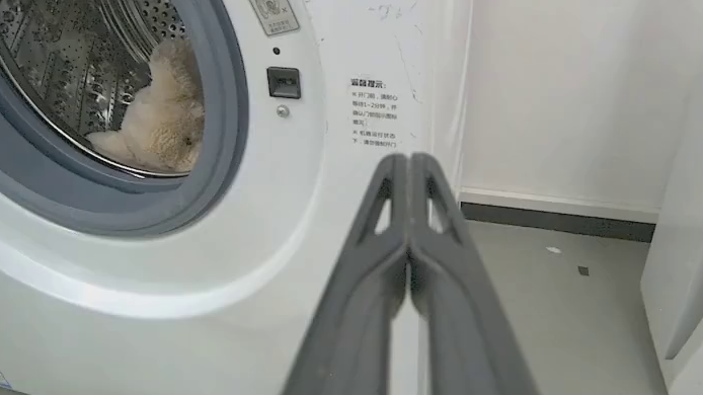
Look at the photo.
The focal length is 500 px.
the spot at column 243, row 204 z-depth	0.424 meters
depth of the spot at column 580, row 182	0.858 meters
lens-to-spot at column 181, row 172 distance	0.571 meters
